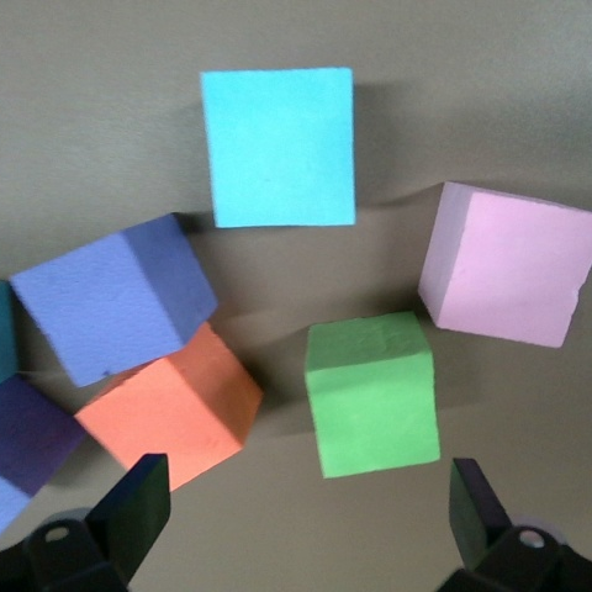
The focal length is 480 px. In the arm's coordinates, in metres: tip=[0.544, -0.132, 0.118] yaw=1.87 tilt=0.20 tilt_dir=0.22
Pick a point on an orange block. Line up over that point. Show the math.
Orange block: pixel (186, 406)
Where the gripper would land: (320, 392)
Gap right in the picture ≈ -0.066 m
Gap up in the picture ≈ -0.007 m
Picture right, in the arm's axes = (cos(yaw), sin(yaw)) = (cos(1.87), sin(1.87)) = (-0.295, 0.956)
Picture up, in the arm's axes = (-sin(yaw), cos(yaw)) = (-0.956, -0.295)
Move = gap right × picture right + gap up × picture up = -0.066 × (-0.295, 0.956) + (-0.007) × (-0.956, -0.295) = (0.026, -0.061) m
Goal = tip + move = (0.544, -0.132) + (0.026, -0.061) = (0.570, -0.193) m
Length of the move = √(0.026² + (-0.061)²) = 0.066 m
Already lined up (within 0.02 m)? 0.066 ≥ 0.02, so no
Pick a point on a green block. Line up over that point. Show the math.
Green block: pixel (370, 379)
Where the gripper would land: (320, 392)
Gap right in the picture ≈ 0.023 m
Gap up in the picture ≈ 0.007 m
Picture right, in the arm's axes = (cos(yaw), sin(yaw)) = (cos(1.87), sin(1.87)) = (-0.295, 0.956)
Picture up, in the arm's axes = (-sin(yaw), cos(yaw)) = (-0.956, -0.295)
Move = gap right × picture right + gap up × picture up = 0.023 × (-0.295, 0.956) + 0.007 × (-0.956, -0.295) = (-0.013, 0.020) m
Goal = tip + move = (0.544, -0.132) + (-0.013, 0.020) = (0.531, -0.112) m
Length of the move = √((-0.013)² + 0.020²) = 0.024 m
Already lined up (within 0.02 m)? 0.024 ≥ 0.02, so no
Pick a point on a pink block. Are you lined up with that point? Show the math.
Pink block: pixel (511, 258)
Where the gripper would land: (320, 392)
Gap right in the picture ≈ 0.085 m
Gap up in the picture ≈ 0.064 m
Picture right, in the arm's axes = (cos(yaw), sin(yaw)) = (cos(1.87), sin(1.87)) = (-0.295, 0.956)
Picture up, in the arm's axes = (-sin(yaw), cos(yaw)) = (-0.956, -0.295)
Move = gap right × picture right + gap up × picture up = 0.085 × (-0.295, 0.956) + 0.064 × (-0.956, -0.295) = (-0.086, 0.062) m
Goal = tip + move = (0.544, -0.132) + (-0.086, 0.062) = (0.458, -0.070) m
Length of the move = √((-0.086)² + 0.062²) = 0.106 m
Lined up (within 0.02 m)? 0.106 ≥ 0.02, so no
